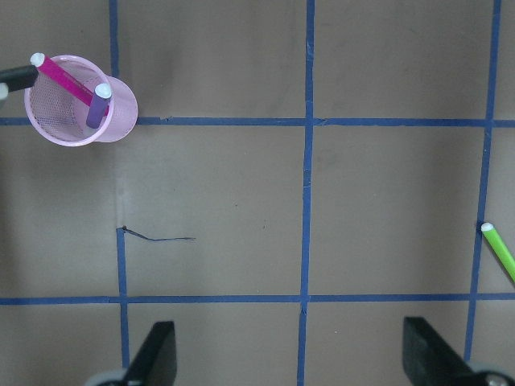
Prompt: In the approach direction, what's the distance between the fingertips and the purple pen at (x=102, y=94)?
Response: Roughly 21.4 cm ahead of the tips.

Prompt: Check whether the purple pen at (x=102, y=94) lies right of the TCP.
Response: No

